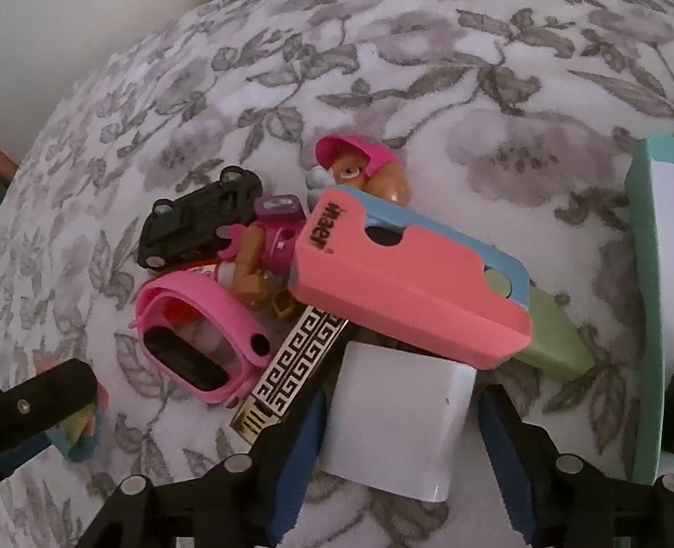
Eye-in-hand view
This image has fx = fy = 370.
The range from the camera to the spot at pixel (x=459, y=19) is 19 cm.
The range from the camera to the spot at pixel (x=291, y=3) is 28 cm.
The range from the camera to the spot at pixel (x=208, y=17) is 35 cm.
The range from the camera to the spot at pixel (x=341, y=114) is 19 cm.
The range from the camera to the spot at pixel (x=498, y=429) is 9 cm.
